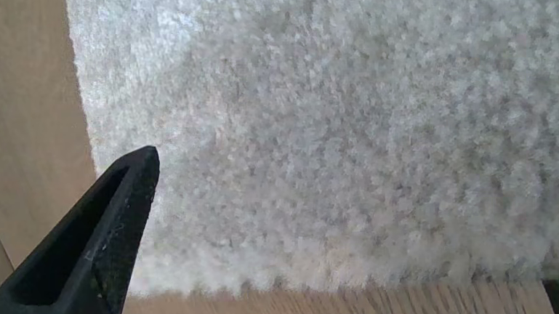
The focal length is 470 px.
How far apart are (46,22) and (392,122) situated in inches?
11.27

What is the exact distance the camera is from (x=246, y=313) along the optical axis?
0.912ft

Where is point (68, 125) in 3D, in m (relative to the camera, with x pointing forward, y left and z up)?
(0.363, 0.161, 0.024)

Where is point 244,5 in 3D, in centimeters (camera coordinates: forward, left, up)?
(16.7, 1.2, 5.3)

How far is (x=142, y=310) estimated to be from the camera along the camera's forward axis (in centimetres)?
38.5

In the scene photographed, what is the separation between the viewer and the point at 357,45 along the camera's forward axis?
147 millimetres

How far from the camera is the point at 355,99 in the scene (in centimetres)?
15.2

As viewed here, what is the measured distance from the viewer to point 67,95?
1.151ft

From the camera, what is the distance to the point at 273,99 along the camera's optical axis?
16.5cm

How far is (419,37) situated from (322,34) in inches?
1.30

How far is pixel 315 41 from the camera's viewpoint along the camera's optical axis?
0.156 m

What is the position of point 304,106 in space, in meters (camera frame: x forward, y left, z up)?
(0.162, -0.009, 0.017)

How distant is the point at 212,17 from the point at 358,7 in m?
0.057

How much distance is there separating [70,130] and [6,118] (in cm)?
12.0

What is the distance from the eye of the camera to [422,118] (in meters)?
0.137

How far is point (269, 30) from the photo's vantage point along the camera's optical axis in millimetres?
164
